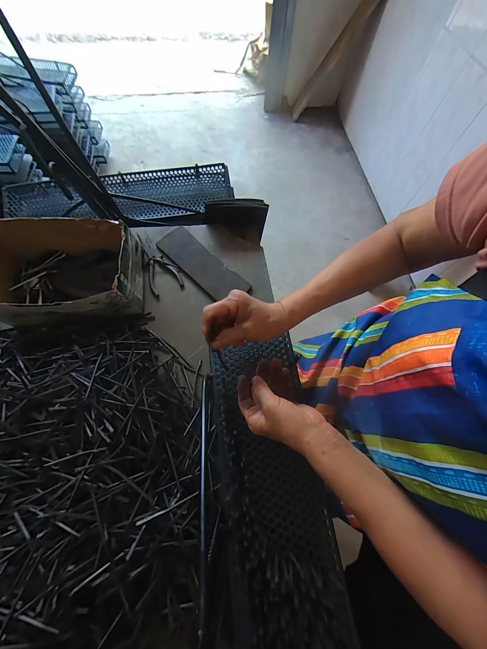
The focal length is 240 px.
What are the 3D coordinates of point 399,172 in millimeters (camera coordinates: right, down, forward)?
(757, -738, 1147)

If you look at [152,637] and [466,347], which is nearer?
[466,347]

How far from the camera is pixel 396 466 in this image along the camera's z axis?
0.869 feet

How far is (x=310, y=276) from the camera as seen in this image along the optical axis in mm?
1223

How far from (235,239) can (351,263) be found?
1.117 ft

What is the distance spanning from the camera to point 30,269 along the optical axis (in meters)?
0.52

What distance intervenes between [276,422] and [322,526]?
16.0 centimetres

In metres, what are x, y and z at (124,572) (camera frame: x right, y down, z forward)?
(-0.155, 0.324, 0.308)

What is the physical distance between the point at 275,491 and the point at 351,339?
0.29 m

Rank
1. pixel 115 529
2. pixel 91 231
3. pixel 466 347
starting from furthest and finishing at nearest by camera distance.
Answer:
1. pixel 91 231
2. pixel 115 529
3. pixel 466 347

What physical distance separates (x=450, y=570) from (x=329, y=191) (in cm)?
171.7

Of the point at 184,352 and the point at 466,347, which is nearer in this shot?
the point at 466,347

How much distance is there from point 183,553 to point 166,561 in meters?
0.02

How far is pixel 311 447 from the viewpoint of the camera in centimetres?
27.2

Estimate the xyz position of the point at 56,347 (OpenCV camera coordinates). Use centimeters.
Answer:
(-33.5, 4.1, 42.2)

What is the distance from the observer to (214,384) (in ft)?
1.28

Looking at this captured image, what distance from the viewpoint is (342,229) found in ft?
4.38

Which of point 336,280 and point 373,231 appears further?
point 373,231

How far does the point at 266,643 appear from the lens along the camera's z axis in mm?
251

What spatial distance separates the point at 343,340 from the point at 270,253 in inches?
35.20

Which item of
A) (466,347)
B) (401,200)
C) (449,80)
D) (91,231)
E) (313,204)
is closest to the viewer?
(466,347)

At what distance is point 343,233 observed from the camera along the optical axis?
131.7cm

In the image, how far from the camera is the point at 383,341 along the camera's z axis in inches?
12.41
